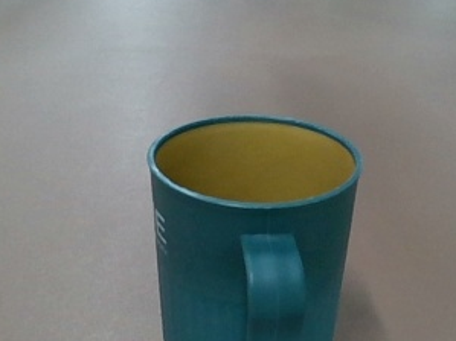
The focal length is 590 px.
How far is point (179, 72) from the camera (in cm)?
64.0
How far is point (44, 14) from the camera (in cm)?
87.8
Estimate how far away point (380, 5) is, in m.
1.020
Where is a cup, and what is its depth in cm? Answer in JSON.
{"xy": [252, 189], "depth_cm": 26.5}
